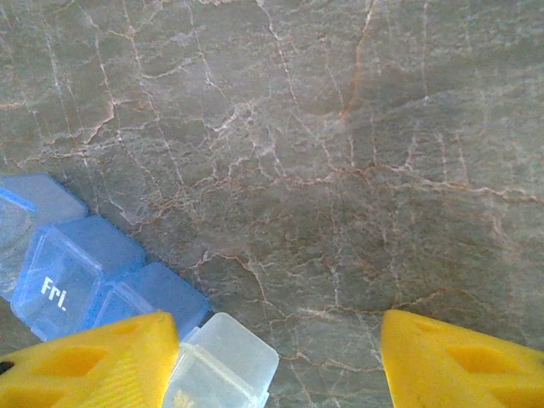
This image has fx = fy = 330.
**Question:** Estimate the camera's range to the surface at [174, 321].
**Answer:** Approx. 10.0 cm

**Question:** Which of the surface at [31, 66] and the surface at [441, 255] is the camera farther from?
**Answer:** The surface at [31, 66]

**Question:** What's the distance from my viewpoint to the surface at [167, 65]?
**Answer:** Approx. 10.1 cm

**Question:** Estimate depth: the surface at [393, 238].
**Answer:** Approx. 9.0 cm

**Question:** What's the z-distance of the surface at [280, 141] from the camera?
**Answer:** Approx. 9.5 cm

